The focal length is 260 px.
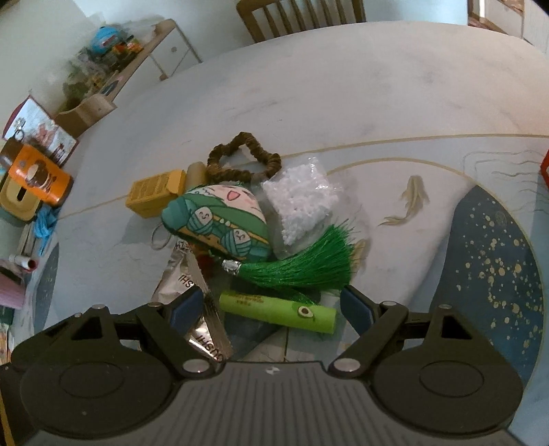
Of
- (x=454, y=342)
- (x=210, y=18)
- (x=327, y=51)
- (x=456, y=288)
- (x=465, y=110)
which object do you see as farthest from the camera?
(x=210, y=18)

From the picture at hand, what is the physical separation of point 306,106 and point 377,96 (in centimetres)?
7.8

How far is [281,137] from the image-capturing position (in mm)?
245

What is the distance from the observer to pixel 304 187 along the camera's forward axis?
0.607ft

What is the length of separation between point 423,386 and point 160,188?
9.73 inches

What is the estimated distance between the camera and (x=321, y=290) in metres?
0.168

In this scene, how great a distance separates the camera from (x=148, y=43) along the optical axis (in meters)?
0.728

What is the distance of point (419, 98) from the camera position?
0.208 metres

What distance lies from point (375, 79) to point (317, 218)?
19.1 centimetres

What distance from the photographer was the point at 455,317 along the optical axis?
0.069 meters

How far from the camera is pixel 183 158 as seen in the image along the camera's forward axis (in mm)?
289

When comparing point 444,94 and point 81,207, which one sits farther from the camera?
point 81,207

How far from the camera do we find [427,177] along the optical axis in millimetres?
173

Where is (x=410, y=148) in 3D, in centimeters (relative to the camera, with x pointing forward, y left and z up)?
(18.9, -11.8, 6.9)

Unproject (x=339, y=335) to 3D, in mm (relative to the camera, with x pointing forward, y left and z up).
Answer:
(152, -43, -68)

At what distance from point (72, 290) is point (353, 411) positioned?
0.382 metres

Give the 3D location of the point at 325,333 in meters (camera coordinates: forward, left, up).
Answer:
(0.155, -0.034, -0.068)

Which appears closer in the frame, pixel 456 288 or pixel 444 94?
pixel 456 288

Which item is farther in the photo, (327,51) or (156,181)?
(327,51)

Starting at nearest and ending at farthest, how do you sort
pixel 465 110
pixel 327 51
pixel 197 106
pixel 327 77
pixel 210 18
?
pixel 465 110
pixel 327 77
pixel 327 51
pixel 197 106
pixel 210 18

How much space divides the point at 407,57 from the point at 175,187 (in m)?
0.320

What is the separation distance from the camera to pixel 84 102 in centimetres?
49.7

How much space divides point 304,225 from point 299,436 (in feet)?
0.506
